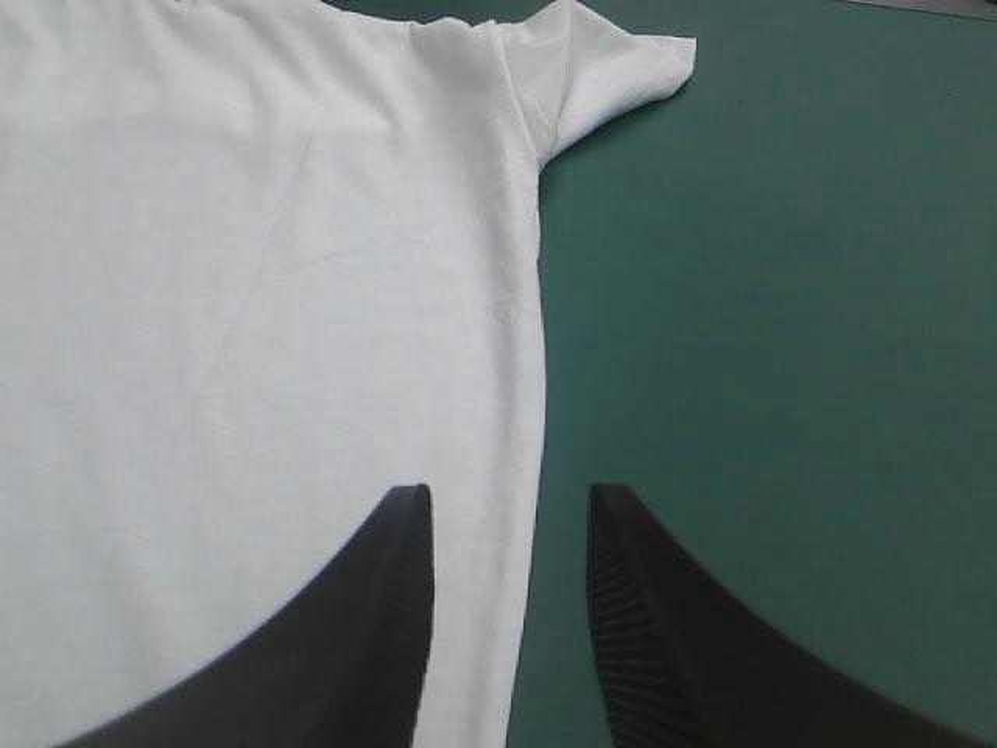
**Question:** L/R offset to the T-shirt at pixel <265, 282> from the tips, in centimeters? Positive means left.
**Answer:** +12.1

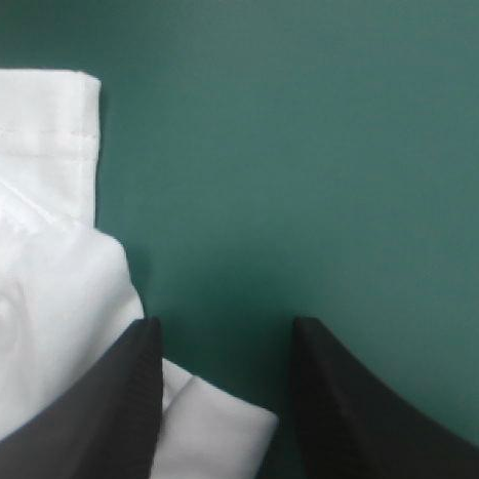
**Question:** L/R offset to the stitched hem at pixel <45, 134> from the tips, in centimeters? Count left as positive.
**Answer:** +5.1

